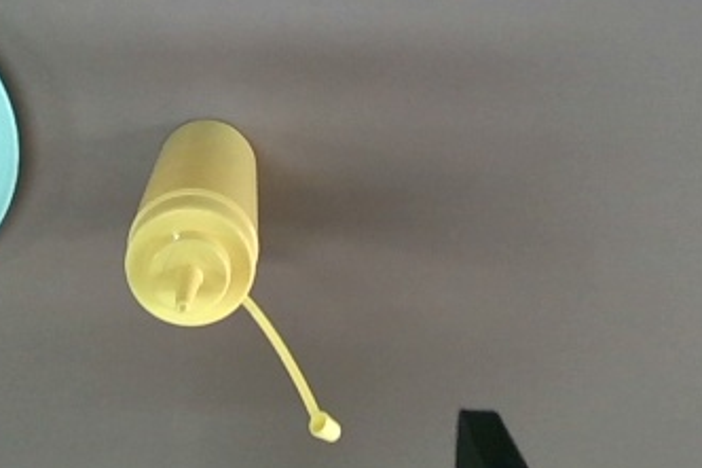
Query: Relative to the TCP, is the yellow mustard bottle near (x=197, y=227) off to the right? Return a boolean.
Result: false
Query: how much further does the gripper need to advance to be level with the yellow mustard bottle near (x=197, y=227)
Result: about 0.220 m
